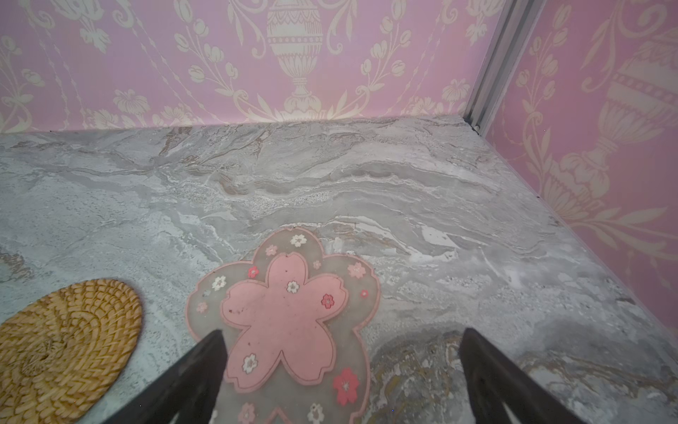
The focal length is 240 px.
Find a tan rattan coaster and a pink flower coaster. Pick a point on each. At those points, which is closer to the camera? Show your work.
Tan rattan coaster: pixel (69, 340), depth ≈ 16.9 cm
Pink flower coaster: pixel (290, 304), depth ≈ 19.1 cm
Compare the depths: 16.9 < 19.1
Closer to the camera: tan rattan coaster
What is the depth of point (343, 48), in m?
0.37
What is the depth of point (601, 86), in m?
0.27
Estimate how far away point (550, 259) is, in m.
0.22
